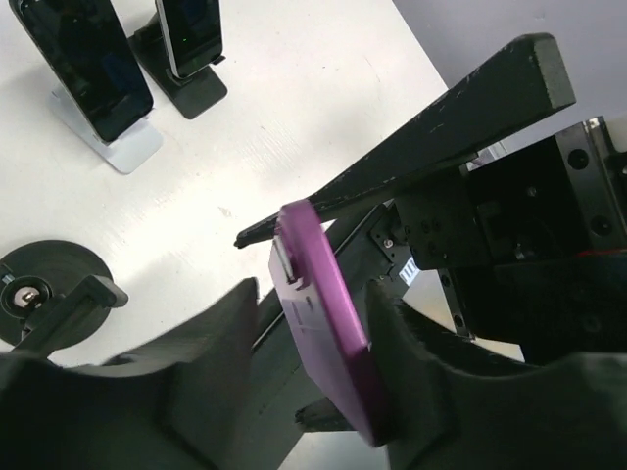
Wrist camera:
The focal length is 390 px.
How far is point (235,159) from me, looking through this camera? A rough figure will do. Answer: 0.51 m
which one closer to camera, point (592,103) or point (31,88)? Answer: point (31,88)
Would you say point (191,343) or point (97,166) is farther from the camera? Answer: point (97,166)
I want to know how far point (496,170) is from the camera. A rough figure will do. Answer: 0.14 m
Along the viewing direction, how far away is point (105,218)? A rough figure will do. Answer: 0.42 m
